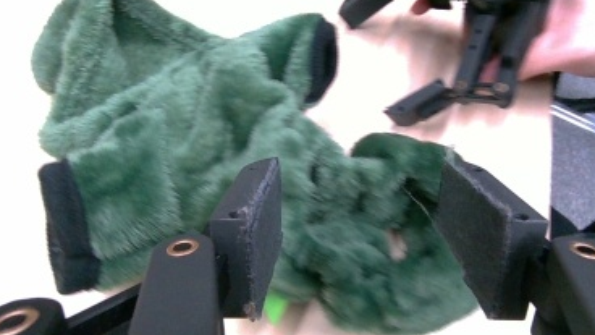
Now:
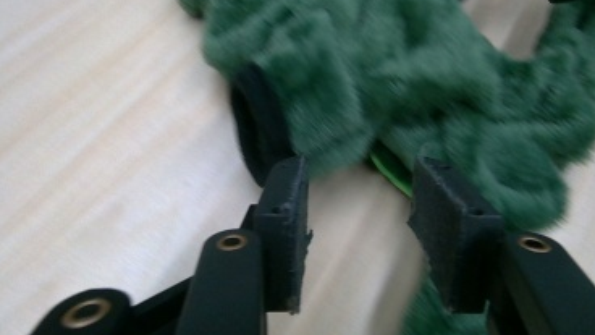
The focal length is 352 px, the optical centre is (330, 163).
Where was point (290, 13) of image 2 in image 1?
[133, 108]
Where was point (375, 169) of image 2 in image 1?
hidden
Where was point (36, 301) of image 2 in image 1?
out of view
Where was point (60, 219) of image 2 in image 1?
out of view
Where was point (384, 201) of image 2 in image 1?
hidden
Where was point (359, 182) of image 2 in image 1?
hidden
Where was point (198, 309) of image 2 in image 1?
on the gripper
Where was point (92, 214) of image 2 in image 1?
out of view
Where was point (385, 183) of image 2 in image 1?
hidden
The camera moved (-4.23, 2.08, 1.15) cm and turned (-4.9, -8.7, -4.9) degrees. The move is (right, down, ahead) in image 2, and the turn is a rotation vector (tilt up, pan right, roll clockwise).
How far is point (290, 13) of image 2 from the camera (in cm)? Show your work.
In image 1: (133, 108)
Lens distortion: small
Corrected for the turn = (133, 108) rotated by (4.9, 8.7, 4.9) degrees = (202, 68)
Disparity in x = 202 - 290 = -88 px
Pixels from centre = 202 - 330 = -128 px
Depth = (focal length × move right - pixels from centre × move ahead) / disparity = (352 × (-4.23) - (-128) × 1.15) / (-88) = (-1488.96 - (-147.2)) / (-88) = -1341.76 / (-88) = 15.2 cm
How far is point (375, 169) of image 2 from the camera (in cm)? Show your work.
In image 1: hidden, so can't triangulate
Depth ≈ 17.7 cm
